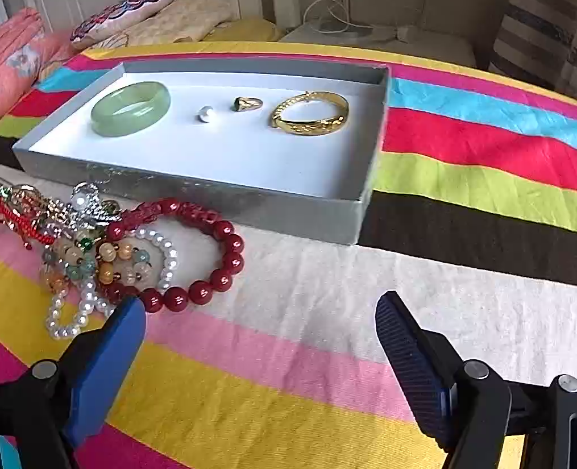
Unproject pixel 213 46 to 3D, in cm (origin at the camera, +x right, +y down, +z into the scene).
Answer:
(-9.8, -25.2, 41.6)

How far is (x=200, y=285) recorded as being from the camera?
0.158 metres

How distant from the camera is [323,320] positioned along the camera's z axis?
0.156 m

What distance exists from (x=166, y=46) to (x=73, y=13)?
1349mm

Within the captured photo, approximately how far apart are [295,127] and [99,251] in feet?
0.523

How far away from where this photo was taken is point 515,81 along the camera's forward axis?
0.314 metres

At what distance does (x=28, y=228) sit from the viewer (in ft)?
0.562

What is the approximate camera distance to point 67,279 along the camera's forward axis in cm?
16.0

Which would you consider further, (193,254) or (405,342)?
(193,254)

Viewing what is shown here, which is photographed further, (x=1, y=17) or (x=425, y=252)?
(x=1, y=17)

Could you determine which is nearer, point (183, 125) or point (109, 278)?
point (109, 278)

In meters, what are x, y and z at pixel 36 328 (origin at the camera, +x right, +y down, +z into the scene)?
(-0.139, 0.056, 0.155)

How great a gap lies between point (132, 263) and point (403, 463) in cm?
16.3

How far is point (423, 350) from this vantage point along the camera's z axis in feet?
0.276

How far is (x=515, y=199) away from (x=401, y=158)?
8.6 centimetres

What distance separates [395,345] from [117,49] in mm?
603

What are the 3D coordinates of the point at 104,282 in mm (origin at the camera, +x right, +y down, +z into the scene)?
(-91, 25, 157)

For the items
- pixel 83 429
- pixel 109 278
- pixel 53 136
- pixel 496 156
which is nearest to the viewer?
pixel 83 429

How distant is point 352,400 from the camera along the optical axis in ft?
0.429

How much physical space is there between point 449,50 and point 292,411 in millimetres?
907

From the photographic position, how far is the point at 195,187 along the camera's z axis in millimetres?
183

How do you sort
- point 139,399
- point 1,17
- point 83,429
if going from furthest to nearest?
point 1,17 → point 139,399 → point 83,429

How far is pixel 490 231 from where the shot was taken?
0.182 meters
